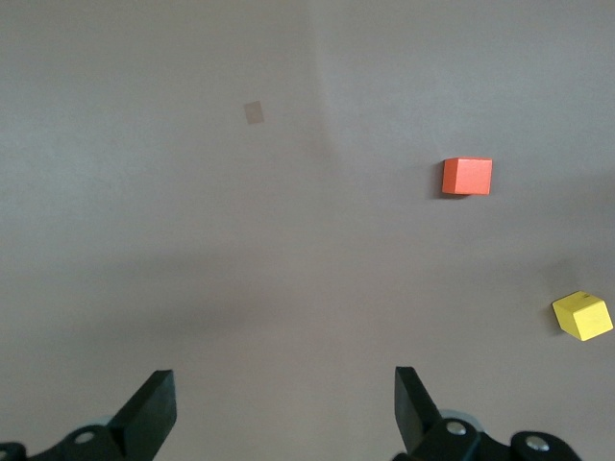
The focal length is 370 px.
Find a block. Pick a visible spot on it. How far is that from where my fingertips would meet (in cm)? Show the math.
Where the fingertips would meet: at (287, 375), depth ≈ 16.4 cm
Block: at (581, 312), depth ≈ 54.2 cm
Ahead = object depth − fingertip depth = 54.2 − 16.4 = 37.8 cm
Right of the fingertips ≈ 40.9 cm
Down from the fingertips ≈ 5.2 cm
Total distance = √(ahead² + right² + down²) = √(37.8² + 40.9² + 5.2²) = 55.9 cm
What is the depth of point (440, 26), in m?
0.516
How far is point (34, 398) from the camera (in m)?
0.586
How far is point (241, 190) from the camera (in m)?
0.544
